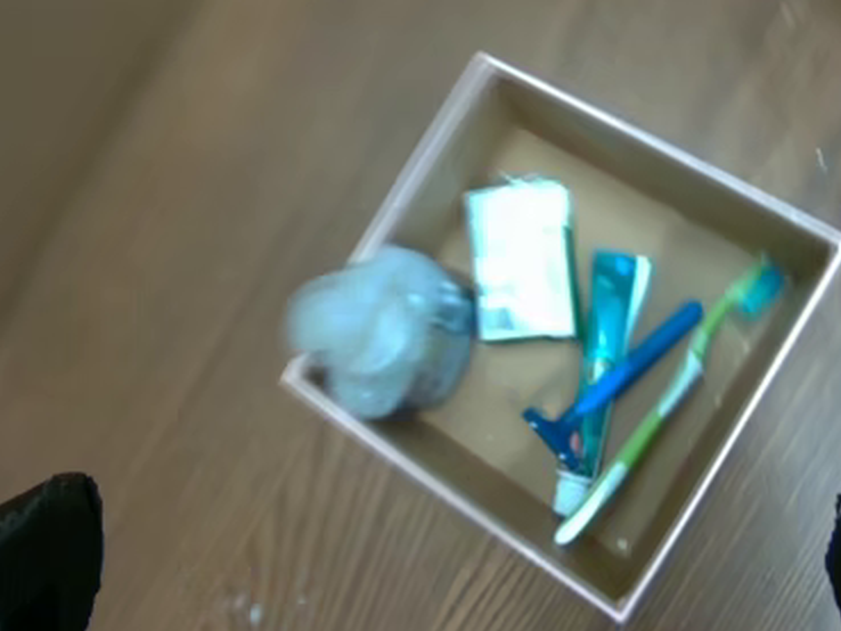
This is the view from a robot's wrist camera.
how far in front of the tool tip is the bottle near [381, 317], along the approach
Measure in m.
Answer: The bottle near [381, 317] is 0.203 meters ahead.
From the fingertips, how far forward (along the gripper axis) is the toothpaste near [618, 269], in m?
Answer: The toothpaste near [618, 269]: 0.301 meters.
Should you shift left or right to be lined up with the bottle near [381, 317]?
Answer: The answer is left.
Looking at this frame, should the TCP go left to align with the toothpaste near [618, 269]? Reply YES or NO.
Answer: NO
